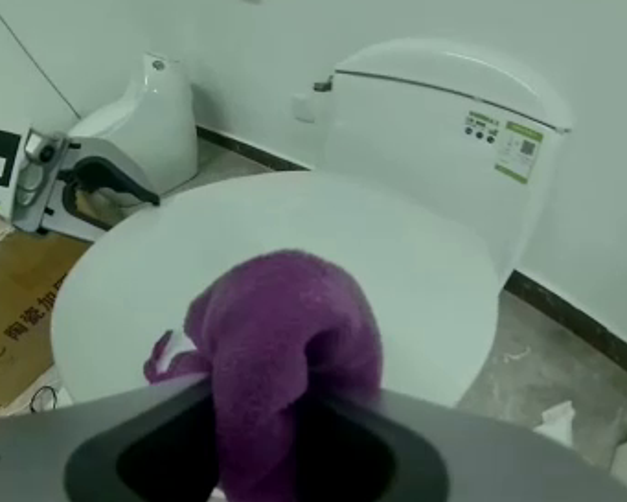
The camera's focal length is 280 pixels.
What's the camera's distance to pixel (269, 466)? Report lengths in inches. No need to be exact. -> From the viewpoint of this photo, pixel (269, 466) is 3 inches away.
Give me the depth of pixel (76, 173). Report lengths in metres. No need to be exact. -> From the lens, pixel (76, 173) is about 0.21 metres away.
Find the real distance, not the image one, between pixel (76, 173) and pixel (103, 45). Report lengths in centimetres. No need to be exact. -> The distance from pixel (76, 173) to pixel (103, 45) is 167 centimetres.
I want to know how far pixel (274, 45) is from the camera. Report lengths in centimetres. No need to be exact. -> Pixel (274, 45) is at a depth of 80 centimetres.
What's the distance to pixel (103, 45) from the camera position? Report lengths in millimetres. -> In this image, the depth of pixel (103, 45) is roughly 1055 millimetres.
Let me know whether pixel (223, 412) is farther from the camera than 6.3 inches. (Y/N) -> N.
